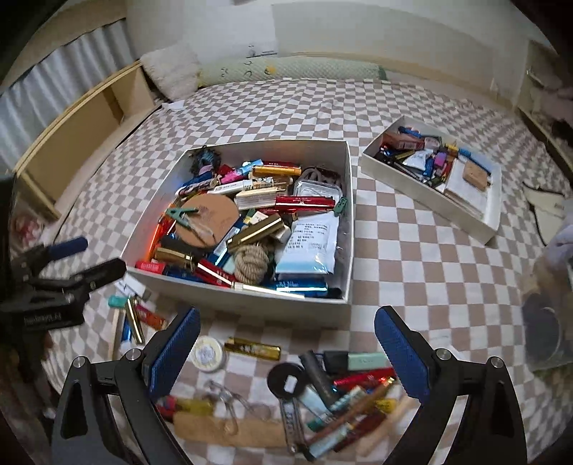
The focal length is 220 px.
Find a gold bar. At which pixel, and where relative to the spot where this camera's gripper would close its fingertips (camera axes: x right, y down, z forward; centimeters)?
(253,348), offset (-4.9, 10.1, 14.2)

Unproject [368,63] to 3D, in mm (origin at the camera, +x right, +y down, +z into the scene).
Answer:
(370, -844, 709)

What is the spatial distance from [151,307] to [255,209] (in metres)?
0.253

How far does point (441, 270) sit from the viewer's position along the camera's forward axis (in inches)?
11.74

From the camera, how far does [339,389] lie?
222 mm

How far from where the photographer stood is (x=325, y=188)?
315 millimetres

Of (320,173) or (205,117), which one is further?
(205,117)

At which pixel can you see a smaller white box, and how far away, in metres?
(426,193), 0.347 metres

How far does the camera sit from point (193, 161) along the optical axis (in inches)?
15.09

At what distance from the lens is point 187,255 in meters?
0.268

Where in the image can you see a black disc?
[288, 380]

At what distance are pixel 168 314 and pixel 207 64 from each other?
1212mm

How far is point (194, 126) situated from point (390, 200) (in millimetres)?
663

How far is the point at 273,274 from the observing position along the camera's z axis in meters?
0.258

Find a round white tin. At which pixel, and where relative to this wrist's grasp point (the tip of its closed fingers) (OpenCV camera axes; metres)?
(208, 354), offset (-0.112, 0.114, 0.135)

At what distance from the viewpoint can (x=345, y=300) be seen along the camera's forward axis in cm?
18.6

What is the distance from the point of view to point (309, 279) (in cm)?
24.6

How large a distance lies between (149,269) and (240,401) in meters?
0.218

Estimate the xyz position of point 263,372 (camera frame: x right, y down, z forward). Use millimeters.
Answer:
(-34, 170, 259)

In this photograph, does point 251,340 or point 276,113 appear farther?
point 276,113

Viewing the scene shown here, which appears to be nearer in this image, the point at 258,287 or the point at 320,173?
the point at 258,287
